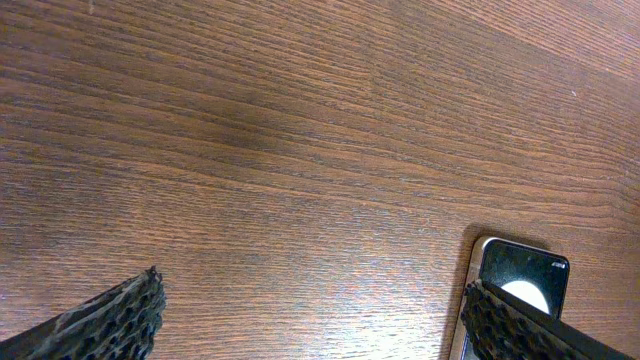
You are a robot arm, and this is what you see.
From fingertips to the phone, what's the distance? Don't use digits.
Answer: Six inches.
